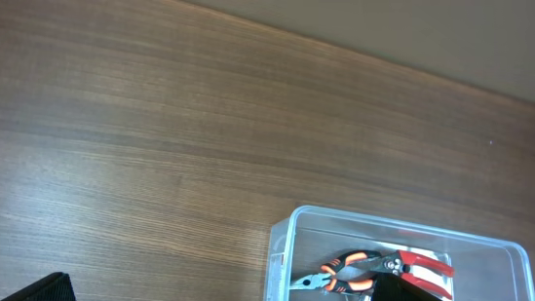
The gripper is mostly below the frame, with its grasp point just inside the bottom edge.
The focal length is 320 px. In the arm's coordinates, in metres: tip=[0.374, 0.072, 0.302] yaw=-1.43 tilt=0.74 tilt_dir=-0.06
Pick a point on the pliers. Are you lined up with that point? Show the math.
Pliers: pixel (395, 263)
Where the gripper would land if it went straight down: (178, 268)
Offset right in the image ~ 0.293 m
Offset up in the image ~ 0.009 m
Image right, in the arm's axes = (cos(yaw), sin(yaw)) = (cos(-1.43), sin(-1.43)) = (0.140, -0.990)
Image up, in the arm's axes = (-sin(yaw), cos(yaw)) = (0.990, 0.140)
Move = offset right * image right + offset up * image up = 0.293 * (0.140, -0.990) + 0.009 * (0.990, 0.140) = (0.050, -0.289) m
New position = tip + move = (0.374, 0.072) + (0.050, -0.289) = (0.424, -0.217) m
Length of the move = sqrt(0.050**2 + (-0.289)**2) = 0.293 m
Lined up (within 0.02 m)? 0.293 >= 0.02, so no
